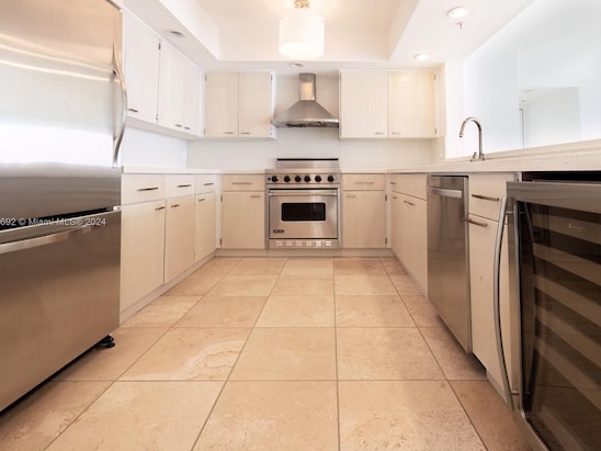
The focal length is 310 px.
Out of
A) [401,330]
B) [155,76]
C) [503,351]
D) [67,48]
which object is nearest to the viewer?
[503,351]

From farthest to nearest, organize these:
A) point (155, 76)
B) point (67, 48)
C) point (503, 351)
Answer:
point (155, 76)
point (67, 48)
point (503, 351)

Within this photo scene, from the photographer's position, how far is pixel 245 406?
1.18m

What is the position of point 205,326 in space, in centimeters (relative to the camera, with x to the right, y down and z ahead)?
(-56, 60, 189)

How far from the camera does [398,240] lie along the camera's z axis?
10.2 ft

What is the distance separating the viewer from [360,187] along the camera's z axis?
3614 millimetres

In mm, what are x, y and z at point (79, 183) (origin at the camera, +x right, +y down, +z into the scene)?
(-948, -180, 1389)

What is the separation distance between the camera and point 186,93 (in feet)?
11.3

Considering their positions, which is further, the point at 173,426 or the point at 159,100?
the point at 159,100

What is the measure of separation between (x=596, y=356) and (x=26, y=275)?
67.1 inches

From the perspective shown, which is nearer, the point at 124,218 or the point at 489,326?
the point at 489,326

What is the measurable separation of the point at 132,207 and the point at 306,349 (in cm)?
135

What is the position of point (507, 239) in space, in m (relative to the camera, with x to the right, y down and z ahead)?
(0.65, 0.04, 0.94)

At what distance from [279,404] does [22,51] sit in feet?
5.11

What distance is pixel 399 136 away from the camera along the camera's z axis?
370cm

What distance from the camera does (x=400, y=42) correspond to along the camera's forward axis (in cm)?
291

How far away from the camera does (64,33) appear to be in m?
1.29

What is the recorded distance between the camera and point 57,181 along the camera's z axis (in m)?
1.28

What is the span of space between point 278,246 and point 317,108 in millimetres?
1748

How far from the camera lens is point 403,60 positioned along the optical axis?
337 cm

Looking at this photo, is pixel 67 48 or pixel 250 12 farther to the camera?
pixel 250 12

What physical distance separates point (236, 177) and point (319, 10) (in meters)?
1.94

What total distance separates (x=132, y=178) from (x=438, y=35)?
280cm
